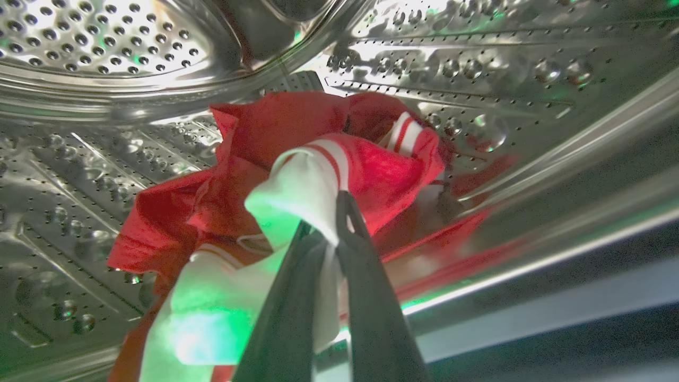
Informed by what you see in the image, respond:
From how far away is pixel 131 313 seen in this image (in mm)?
198
